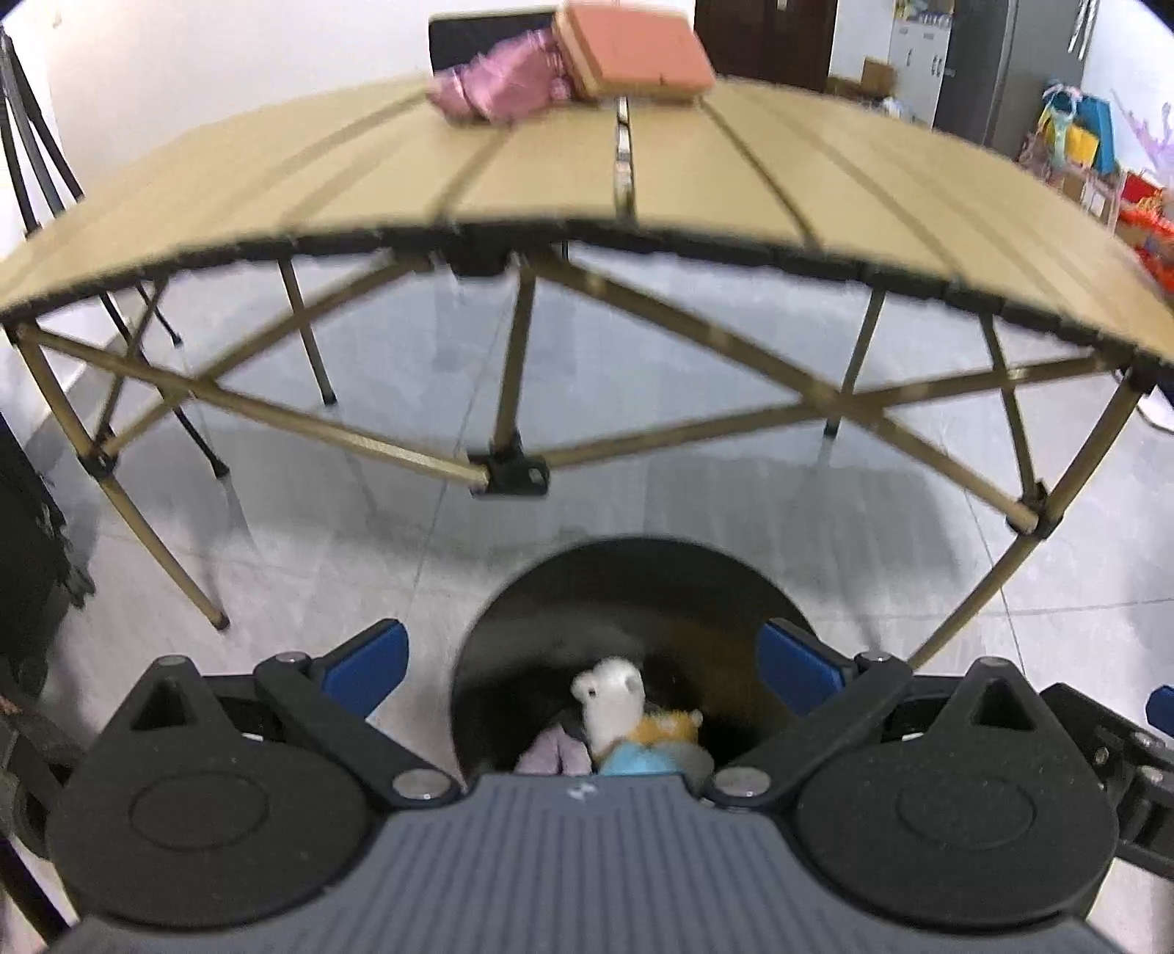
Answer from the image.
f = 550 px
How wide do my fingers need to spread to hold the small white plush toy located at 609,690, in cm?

Just about 5.7 centimetres.

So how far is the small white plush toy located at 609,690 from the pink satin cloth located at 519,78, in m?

Approximately 0.457 metres.

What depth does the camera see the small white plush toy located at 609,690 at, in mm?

Its depth is about 453 millimetres.

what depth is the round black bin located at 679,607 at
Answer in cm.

The depth is 40.2 centimetres.

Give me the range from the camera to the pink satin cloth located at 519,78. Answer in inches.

About 9.2 inches from the camera.

